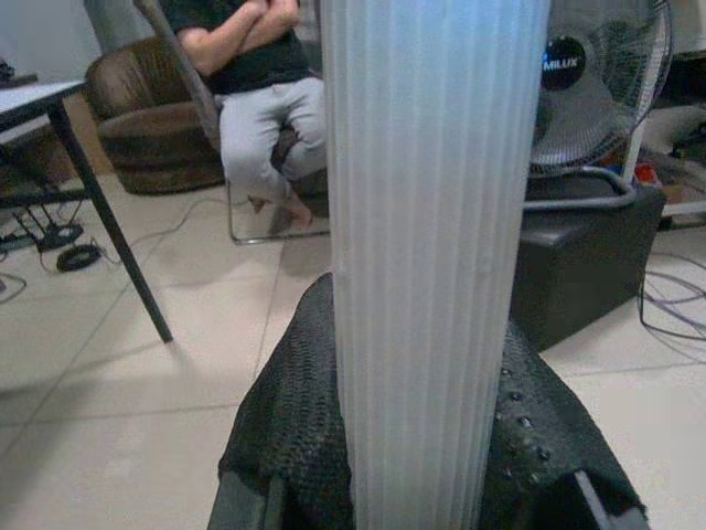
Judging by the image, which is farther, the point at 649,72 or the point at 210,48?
the point at 210,48

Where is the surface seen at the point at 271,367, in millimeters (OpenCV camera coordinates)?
(-13, 16, 66)

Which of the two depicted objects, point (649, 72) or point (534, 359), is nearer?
point (534, 359)

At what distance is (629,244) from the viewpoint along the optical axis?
103.5cm

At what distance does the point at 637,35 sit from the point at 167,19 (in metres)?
1.229

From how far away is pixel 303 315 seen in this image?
0.072 m

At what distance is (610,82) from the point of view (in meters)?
0.909

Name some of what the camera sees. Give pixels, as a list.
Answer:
- seated person (258, 98)

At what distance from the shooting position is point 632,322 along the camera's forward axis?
3.568 feet

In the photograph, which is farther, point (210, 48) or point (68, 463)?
point (210, 48)

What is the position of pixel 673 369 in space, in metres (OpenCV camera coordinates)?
(0.689, 0.234, 0.963)

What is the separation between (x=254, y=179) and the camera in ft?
4.452

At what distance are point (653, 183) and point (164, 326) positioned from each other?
1507 millimetres

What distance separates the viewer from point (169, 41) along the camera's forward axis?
1.307 metres

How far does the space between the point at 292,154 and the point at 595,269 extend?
0.938 m

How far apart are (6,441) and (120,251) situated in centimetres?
48.9

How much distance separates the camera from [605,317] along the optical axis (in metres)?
1.118

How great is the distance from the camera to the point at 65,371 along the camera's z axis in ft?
3.827
